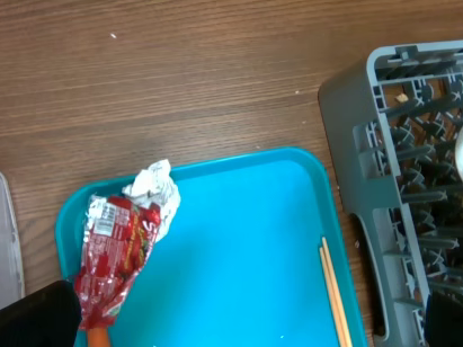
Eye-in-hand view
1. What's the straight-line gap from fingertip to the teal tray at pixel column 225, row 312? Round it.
The fingertips are 33 cm from the teal tray at pixel column 225, row 312.
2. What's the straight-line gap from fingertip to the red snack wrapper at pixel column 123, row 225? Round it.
The fingertips are 29 cm from the red snack wrapper at pixel column 123, row 225.
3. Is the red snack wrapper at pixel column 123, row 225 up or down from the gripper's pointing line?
In the end effector's frame, the vertical direction toward the red snack wrapper at pixel column 123, row 225 is down.
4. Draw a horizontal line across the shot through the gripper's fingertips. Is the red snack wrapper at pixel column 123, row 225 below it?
No.
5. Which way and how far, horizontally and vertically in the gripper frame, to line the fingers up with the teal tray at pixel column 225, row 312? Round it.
The sideways and vertical offset from the gripper's axis to the teal tray at pixel column 225, row 312 is 3 cm left and 25 cm down.
